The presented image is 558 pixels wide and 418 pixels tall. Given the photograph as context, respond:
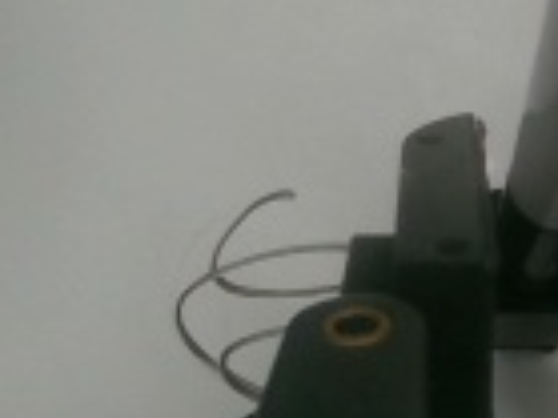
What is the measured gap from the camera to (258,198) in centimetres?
14.7

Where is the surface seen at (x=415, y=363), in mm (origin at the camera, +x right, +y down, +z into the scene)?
(10, 12, 66)

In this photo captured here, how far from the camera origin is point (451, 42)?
135mm

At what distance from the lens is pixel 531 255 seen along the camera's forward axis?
0.09 m

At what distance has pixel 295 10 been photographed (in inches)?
6.08

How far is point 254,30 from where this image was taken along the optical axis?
0.16m

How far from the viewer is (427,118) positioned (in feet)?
0.44

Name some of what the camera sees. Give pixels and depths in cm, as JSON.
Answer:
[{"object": "thin scribble", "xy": [262, 295], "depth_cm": 14.1}]

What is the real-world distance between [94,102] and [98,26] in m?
0.02

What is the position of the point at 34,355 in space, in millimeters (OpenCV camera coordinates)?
(-41, 25, 163)

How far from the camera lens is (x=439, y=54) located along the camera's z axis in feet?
0.45

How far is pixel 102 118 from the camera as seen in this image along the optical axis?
0.17 m

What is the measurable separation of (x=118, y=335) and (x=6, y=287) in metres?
0.03
